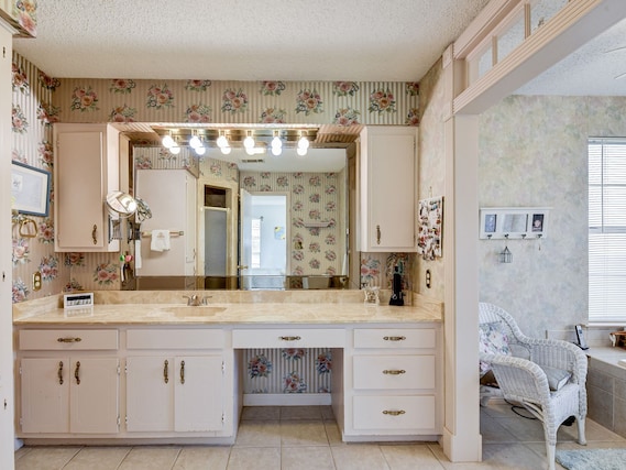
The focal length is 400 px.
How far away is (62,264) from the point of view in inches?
116

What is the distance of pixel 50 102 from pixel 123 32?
3.30 feet

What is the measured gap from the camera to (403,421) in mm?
2531

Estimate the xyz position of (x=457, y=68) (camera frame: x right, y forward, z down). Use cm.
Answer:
(86, 241, -100)

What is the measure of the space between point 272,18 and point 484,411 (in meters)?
3.09

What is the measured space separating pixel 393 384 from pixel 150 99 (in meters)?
2.55

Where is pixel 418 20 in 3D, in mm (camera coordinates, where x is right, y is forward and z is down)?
(564, 2154, -1148)

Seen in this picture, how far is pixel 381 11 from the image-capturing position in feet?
6.80

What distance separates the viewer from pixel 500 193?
3246 millimetres

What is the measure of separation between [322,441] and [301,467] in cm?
31

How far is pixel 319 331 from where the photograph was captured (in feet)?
8.27

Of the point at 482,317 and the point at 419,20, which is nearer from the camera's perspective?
the point at 419,20

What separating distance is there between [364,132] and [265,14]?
1137mm

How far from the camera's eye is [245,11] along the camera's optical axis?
2057 mm

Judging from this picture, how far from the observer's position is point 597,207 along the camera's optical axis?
3.38 m

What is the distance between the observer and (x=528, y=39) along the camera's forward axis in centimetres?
173

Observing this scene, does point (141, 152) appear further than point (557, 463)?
Yes

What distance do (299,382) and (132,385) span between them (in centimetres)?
126

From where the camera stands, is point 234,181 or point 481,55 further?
point 234,181

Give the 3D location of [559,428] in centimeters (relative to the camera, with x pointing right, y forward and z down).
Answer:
(171, 280, 134)

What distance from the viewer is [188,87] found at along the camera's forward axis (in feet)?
9.40
